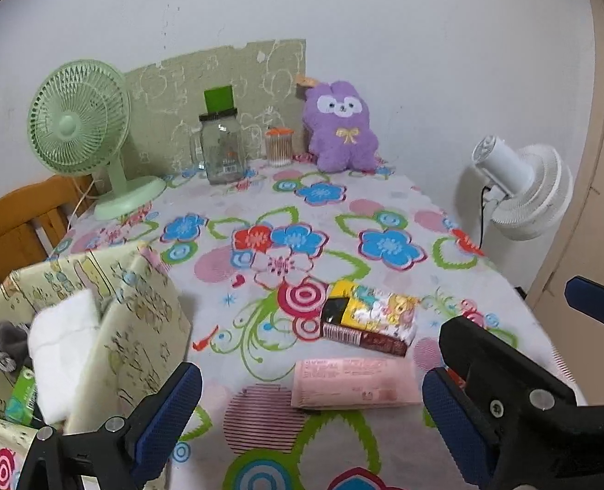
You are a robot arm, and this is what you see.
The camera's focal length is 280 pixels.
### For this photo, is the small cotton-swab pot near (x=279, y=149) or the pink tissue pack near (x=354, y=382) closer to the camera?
The pink tissue pack.

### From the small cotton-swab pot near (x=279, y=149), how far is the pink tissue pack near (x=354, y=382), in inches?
About 19.3 inches.

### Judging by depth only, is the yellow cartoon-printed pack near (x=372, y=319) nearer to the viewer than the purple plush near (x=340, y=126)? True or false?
True.

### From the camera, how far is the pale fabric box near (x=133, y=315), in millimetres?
About 142 millimetres.

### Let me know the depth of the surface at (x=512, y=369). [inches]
About 2.1 inches.

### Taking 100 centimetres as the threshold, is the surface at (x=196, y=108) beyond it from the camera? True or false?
False.

